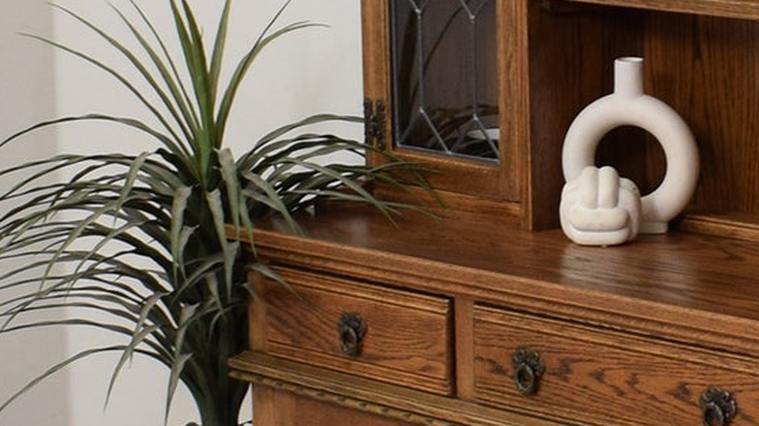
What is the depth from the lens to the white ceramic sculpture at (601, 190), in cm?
380.3
